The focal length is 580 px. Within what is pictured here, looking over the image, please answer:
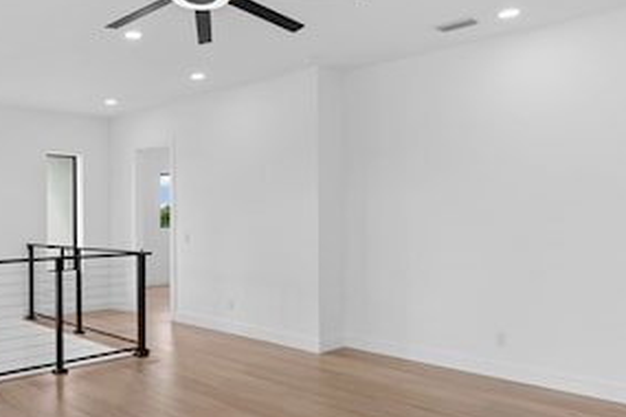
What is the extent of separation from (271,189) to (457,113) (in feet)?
6.35

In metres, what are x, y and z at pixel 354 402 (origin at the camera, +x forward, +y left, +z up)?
(4.37, -0.25, -1.40)

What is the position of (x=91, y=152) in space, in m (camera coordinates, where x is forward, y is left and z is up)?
(8.10, 3.29, 0.83)

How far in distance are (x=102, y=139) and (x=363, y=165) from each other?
4253 millimetres

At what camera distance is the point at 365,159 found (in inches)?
239

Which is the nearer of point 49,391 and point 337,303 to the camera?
point 49,391

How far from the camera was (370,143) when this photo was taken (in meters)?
6.03

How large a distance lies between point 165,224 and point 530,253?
687 cm

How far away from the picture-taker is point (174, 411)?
12.8 feet

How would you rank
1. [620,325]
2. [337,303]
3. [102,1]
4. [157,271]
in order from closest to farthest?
[102,1] < [620,325] < [337,303] < [157,271]

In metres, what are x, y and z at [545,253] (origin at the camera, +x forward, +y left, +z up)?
(5.10, -1.72, -0.35)

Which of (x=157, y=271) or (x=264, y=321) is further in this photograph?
(x=157, y=271)

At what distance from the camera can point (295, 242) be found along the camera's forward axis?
6035 millimetres

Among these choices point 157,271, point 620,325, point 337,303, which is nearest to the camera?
point 620,325

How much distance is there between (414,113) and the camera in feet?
18.9

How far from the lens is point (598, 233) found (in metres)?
4.88

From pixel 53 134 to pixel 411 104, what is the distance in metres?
4.84

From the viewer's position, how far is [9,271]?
7133 mm

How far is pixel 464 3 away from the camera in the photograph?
14.5ft

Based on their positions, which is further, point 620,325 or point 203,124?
point 203,124

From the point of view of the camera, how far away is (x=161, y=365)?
5058 mm

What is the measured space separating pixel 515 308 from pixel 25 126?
613 cm

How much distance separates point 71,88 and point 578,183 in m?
5.01
